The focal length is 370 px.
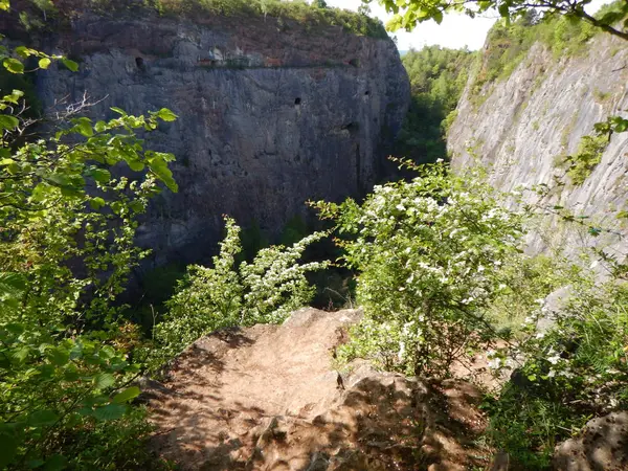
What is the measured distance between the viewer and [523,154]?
48.9 feet

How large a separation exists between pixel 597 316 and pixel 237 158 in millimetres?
24804

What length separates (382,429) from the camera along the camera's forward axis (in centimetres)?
314

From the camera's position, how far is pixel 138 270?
2186cm

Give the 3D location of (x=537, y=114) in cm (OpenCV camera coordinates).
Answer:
(916, -496, 1500)

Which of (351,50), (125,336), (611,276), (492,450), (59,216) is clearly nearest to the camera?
(492,450)

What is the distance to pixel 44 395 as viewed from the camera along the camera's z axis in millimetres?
2277

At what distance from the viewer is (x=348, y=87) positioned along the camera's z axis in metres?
29.1

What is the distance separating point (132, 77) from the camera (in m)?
21.7

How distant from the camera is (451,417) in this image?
10.8 ft

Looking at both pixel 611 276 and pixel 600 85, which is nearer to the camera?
pixel 611 276

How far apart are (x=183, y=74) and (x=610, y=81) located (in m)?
21.6

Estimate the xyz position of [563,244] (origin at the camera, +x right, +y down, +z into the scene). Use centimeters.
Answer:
(570, 20, 836)

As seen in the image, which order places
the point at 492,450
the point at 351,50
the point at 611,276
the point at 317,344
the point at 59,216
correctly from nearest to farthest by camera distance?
the point at 492,450 < the point at 611,276 < the point at 59,216 < the point at 317,344 < the point at 351,50

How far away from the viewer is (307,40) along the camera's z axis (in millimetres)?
26672

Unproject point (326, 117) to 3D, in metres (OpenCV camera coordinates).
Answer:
(0.94, -9.22, 28.66)

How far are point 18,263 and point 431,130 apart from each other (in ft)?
106

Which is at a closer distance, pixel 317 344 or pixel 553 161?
pixel 317 344

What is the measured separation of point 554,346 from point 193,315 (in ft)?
23.9

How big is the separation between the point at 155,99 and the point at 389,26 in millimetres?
23583

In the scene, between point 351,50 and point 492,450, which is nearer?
point 492,450

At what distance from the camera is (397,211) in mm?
3357

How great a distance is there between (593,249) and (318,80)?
26.9m
